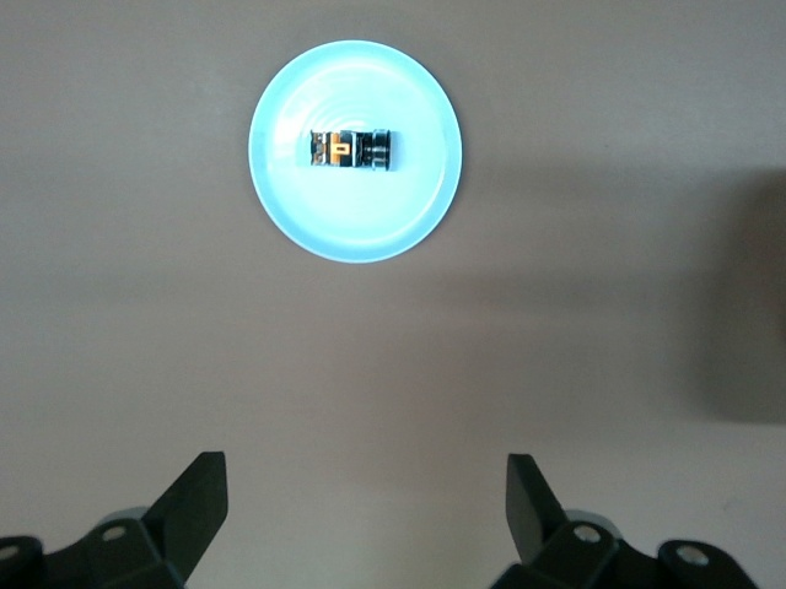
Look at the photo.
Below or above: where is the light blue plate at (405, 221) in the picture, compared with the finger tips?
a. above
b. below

a.

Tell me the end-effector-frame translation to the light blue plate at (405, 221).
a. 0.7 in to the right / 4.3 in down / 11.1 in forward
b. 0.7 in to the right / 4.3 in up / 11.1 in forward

b.

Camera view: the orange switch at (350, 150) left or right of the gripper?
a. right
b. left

b.

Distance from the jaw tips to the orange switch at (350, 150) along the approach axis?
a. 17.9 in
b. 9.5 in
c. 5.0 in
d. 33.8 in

b.

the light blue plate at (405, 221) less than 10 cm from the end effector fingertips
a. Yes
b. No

b.

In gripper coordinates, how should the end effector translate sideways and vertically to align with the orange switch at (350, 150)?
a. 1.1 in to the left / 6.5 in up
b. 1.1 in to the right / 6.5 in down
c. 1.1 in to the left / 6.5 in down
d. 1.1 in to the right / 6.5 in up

a.

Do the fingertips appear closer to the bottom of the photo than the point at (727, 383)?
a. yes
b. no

a.

